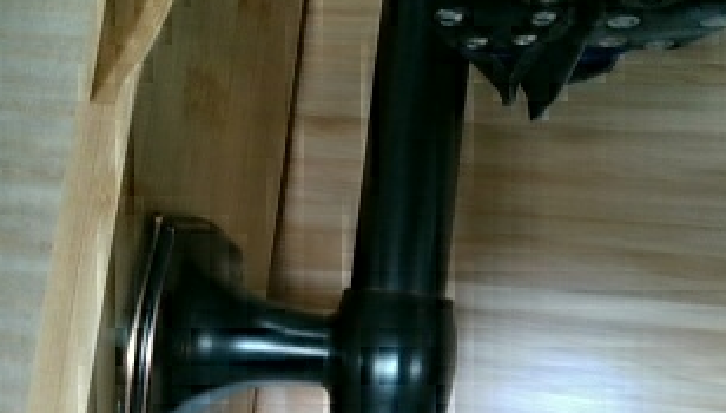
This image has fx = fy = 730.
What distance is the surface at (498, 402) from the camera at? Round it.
around 22 centimetres
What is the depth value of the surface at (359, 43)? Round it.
around 24 centimetres
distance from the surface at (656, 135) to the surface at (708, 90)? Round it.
around 2 centimetres
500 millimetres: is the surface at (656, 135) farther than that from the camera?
no
